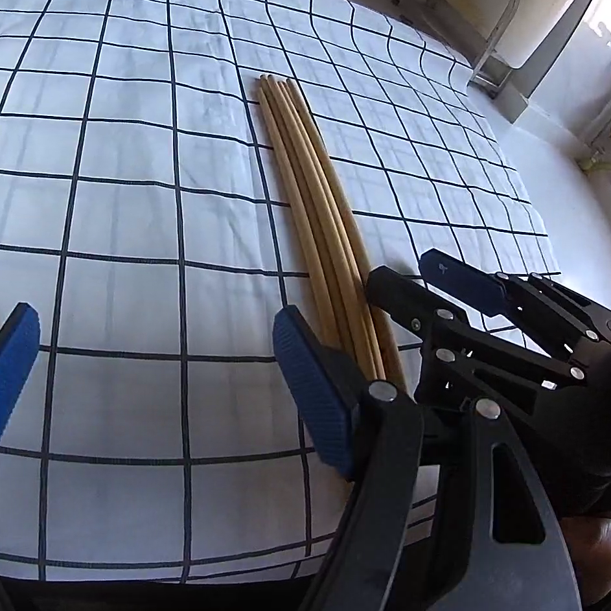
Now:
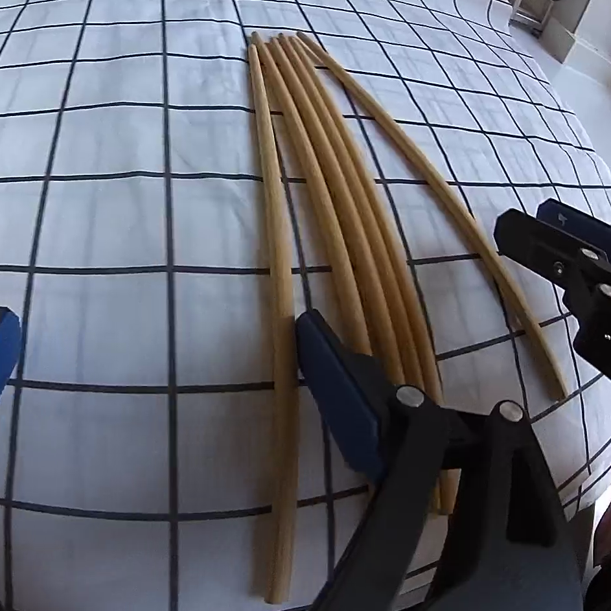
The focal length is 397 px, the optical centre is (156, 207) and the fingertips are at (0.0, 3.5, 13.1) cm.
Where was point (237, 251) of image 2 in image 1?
[232, 255]
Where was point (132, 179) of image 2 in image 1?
[149, 187]
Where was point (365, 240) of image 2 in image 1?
[330, 255]
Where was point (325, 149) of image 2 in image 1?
[302, 181]
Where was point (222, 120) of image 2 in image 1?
[221, 148]
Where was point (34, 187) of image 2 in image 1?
[63, 184]
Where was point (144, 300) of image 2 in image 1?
[161, 285]
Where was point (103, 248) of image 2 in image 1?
[126, 241]
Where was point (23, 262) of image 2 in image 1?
[55, 247]
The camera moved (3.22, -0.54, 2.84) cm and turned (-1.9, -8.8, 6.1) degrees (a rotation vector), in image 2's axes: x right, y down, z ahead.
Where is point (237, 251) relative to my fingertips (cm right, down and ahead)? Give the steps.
In image 1: (232, 255)
Lens distortion: small
Corrected for the turn = (232, 255) rotated by (1.9, 8.8, -6.1) degrees = (301, 231)
Parallax in x = 301 - 237 = 64 px
Pixels from centre = 301 - 156 = 145 px
Depth = (focal length * move right - pixels from centre * move ahead) / parallax = (397 * 3.22 - 145 * 2.84) / 64 = (1278.34 - 411.8) / 64 = 866.54 / 64 = 13.5 cm
Right of the camera = (x - centre x) * depth / focal length = (237 - 156) * 13.5 / 397 = 2.8 cm
Down from the camera = (y - centre y) * depth / focal length = (251 - 207) * 13.5 / 397 = 1.5 cm
Offset = (right, down, depth) - fingertips = (2.8, 1.5, 13.5) - (0.0, 3.5, 13.1) = (2.8, -2.0, 0.4) cm
If I closed now, would that point be between the fingertips? maybe
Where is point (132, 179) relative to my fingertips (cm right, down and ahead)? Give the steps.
In image 1: (149, 187)
Lens distortion: small
Corrected for the turn = (149, 187) rotated by (1.9, 8.8, -6.1) degrees = (207, 171)
Parallax in x = 207 - 132 = 75 px
Pixels from centre = 207 - 156 = 51 px
Depth = (focal length * move right - pixels from centre * move ahead) / parallax = (397 * 3.22 - 51 * 2.84) / 75 = (1278.34 - 144.84) / 75 = 1133.5 / 75 = 15.1 cm
Right of the camera = (x - centre x) * depth / focal length = (132 - 156) * 15.1 / 397 = -0.9 cm
Down from the camera = (y - centre y) * depth / focal length = (179 - 207) * 15.1 / 397 = -1.1 cm
Offset = (right, down, depth) - fingertips = (-0.9, -1.1, 15.1) - (0.0, 3.5, 13.1) = (-0.9, -4.6, 2.0) cm
If I closed now, would that point be between the fingertips? no
